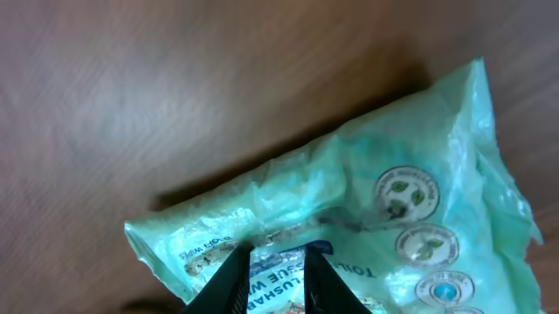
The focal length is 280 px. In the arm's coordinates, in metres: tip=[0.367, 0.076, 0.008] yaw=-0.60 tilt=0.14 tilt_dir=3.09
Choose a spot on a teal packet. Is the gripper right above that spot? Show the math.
Teal packet: pixel (393, 194)
Spot straight below the gripper: (276, 258)
Gap right in the image: about 0.032 m
Gap up in the image: about 0.029 m
Image right, in the arm's axes = (cos(yaw), sin(yaw)) = (cos(-0.60), sin(-0.60)) = (0.825, -0.565)
Image up, in the arm's axes = (-sin(yaw), cos(yaw)) = (0.565, 0.825)
Move = gap right * image right + gap up * image up = 0.032 * (0.825, -0.565) + 0.029 * (0.565, 0.825) = (0.043, 0.006) m
Target = tip + move = (0.367, 0.076) + (0.043, 0.006) = (0.410, 0.082) m
Distance to move = sqrt(0.043^2 + 0.006^2) = 0.043 m
Lined up (within 0.02 m)? 0.043 >= 0.02, so no
